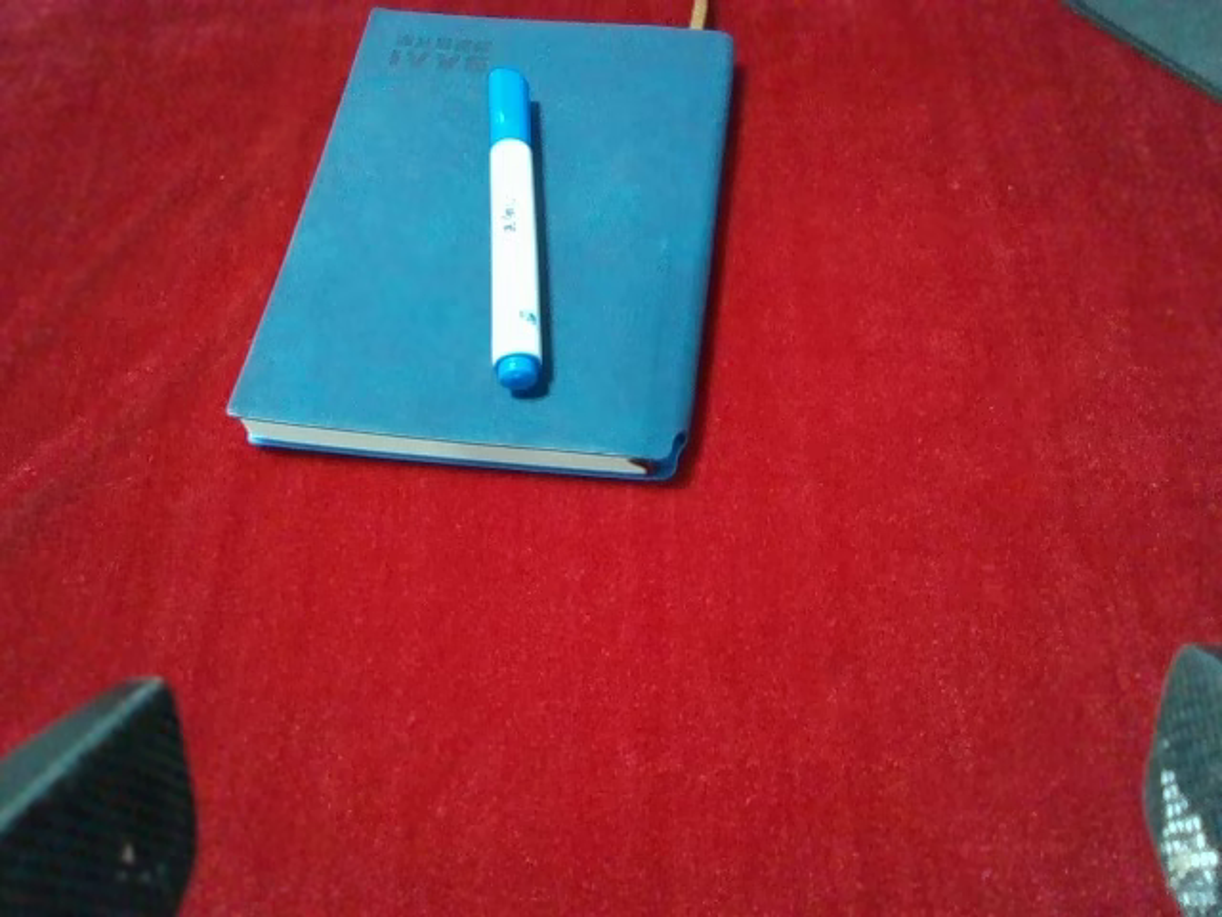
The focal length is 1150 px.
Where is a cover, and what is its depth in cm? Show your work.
Location: (631, 249)
Endpoints: (300, 220), (710, 261)
Apparent size = sqrt((710 - 300)^2 + (261 - 220)^2) = 412 px
True size: about 15.1 cm
Distance = focal length * true size / apparent size = 1150 * 15.1 / 412 = 42.1 cm
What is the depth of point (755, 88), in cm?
47.8
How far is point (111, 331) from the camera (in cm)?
42.2
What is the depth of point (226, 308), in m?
0.43
